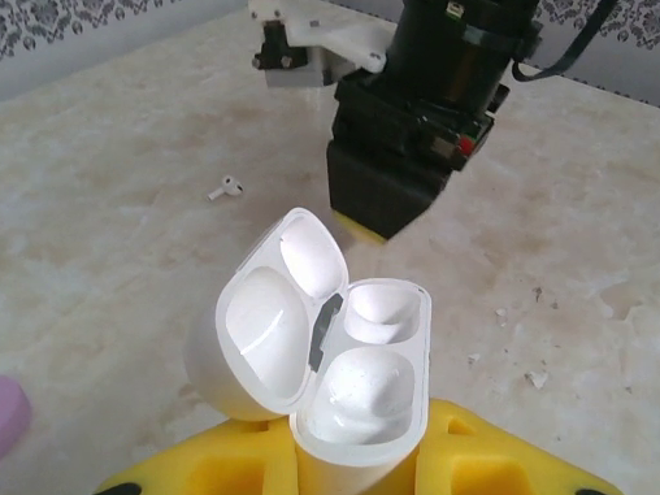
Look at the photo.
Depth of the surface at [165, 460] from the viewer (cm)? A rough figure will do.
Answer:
7 cm
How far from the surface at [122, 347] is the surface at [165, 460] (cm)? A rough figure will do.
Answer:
30 cm
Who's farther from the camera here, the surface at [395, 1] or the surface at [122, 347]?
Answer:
the surface at [395, 1]
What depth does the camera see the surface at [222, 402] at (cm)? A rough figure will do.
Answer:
7 cm
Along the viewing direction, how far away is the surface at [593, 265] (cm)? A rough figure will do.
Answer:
41 cm
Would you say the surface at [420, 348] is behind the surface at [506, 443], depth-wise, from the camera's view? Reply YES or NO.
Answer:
YES
